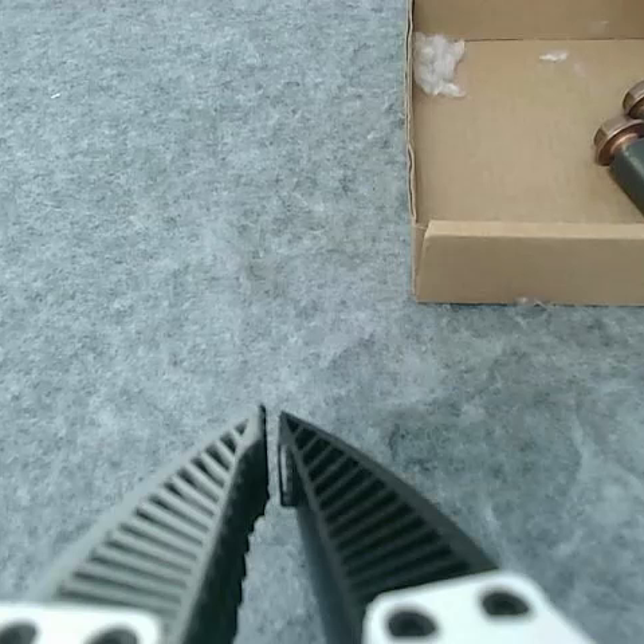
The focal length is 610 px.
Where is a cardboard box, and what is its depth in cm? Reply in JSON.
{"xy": [483, 184], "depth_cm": 24.2}
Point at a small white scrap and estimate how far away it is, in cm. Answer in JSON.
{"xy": [439, 54], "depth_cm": 26.7}
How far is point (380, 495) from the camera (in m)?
0.099
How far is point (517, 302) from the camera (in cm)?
21.0
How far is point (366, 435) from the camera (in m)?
0.195
